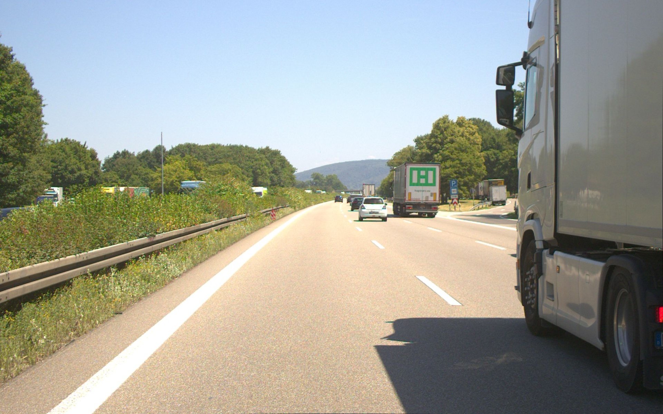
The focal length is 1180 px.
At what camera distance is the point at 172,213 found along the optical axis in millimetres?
25288

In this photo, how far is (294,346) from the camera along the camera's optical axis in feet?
39.1

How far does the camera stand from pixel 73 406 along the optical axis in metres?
8.46

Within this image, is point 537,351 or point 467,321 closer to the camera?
point 537,351

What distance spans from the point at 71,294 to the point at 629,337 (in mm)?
7691

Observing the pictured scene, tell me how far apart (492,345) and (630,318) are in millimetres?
3166

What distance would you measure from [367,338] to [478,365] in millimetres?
2205

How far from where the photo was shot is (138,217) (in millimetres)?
22438

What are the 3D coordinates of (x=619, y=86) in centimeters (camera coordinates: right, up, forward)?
(227, 91, 927)

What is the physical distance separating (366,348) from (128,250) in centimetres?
768

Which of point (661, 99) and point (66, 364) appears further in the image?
point (66, 364)

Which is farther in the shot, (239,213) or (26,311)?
(239,213)

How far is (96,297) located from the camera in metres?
14.5

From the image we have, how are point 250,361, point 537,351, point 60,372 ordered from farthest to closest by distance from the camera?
point 537,351, point 250,361, point 60,372

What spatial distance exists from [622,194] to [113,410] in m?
4.13

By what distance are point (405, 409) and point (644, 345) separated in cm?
179

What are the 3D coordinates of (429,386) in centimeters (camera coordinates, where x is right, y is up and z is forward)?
(80, -146, 948)

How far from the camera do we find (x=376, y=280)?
21234mm

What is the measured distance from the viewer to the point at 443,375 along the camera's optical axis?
1002cm

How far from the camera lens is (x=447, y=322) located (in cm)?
1433

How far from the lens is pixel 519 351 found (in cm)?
1160

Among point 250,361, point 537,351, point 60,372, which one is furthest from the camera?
point 537,351

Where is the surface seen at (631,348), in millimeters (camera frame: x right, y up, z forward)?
(2277, -1093, 8904)
